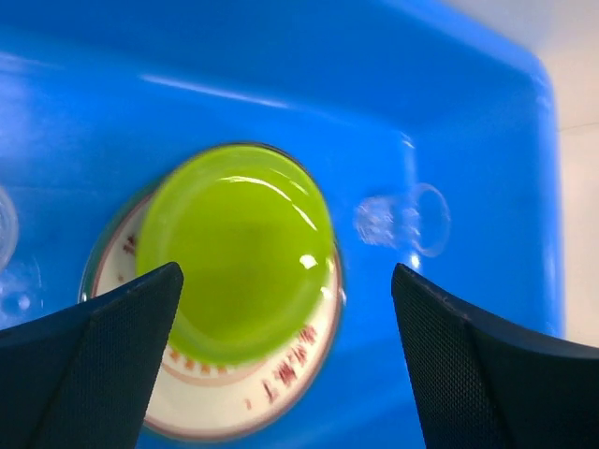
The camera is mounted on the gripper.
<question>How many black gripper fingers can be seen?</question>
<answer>two</answer>
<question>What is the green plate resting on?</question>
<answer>a white plate with a reddish pattern</answer>
<question>Should the TCP slide left or right to align with the lime-green plate located at x=235, y=253?</question>
<answer>left</answer>
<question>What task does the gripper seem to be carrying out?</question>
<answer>handling dishes in a blue tub</answer>
